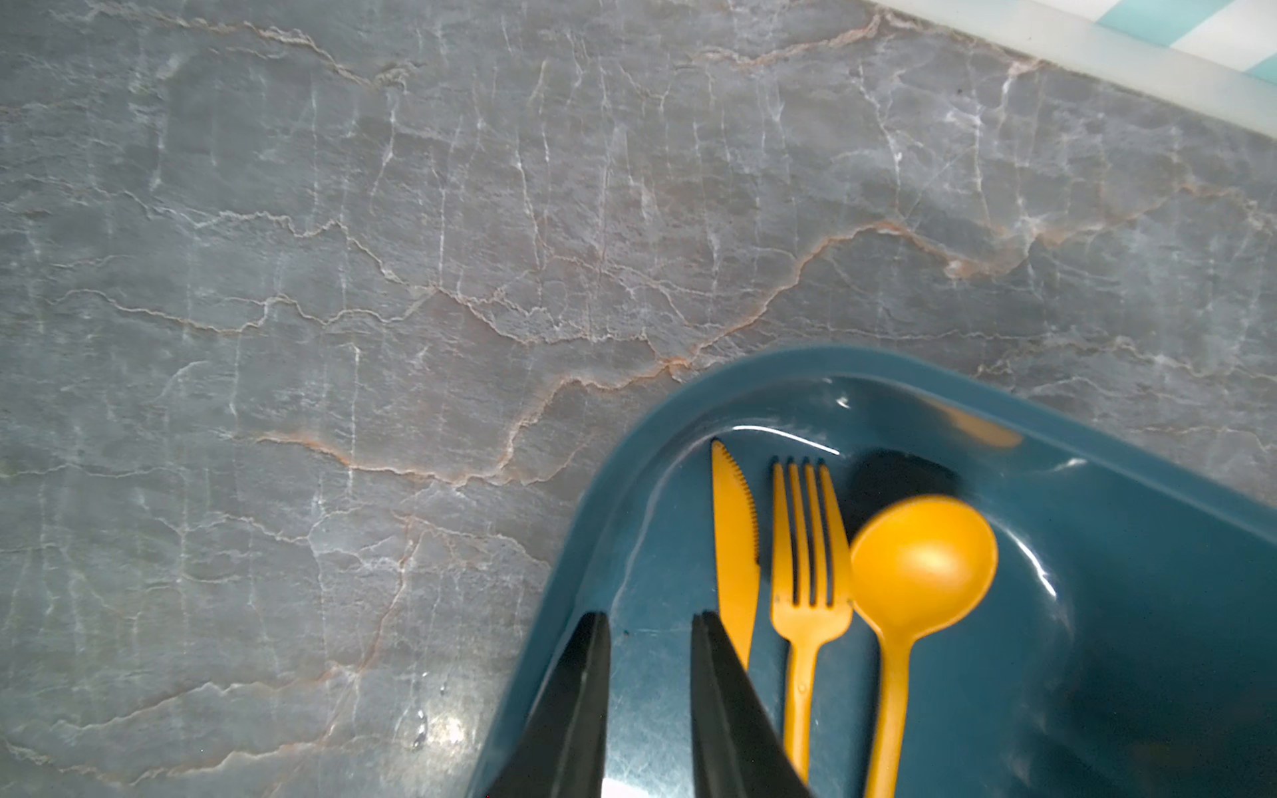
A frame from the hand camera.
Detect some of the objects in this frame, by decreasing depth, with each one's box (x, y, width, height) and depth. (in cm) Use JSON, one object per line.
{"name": "yellow knife", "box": [712, 440, 48, 228], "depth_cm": 13.5}
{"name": "yellow spoon", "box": [850, 496, 148, 302], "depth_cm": 12.6}
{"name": "yellow fork", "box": [772, 461, 81, 322], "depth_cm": 12.5}

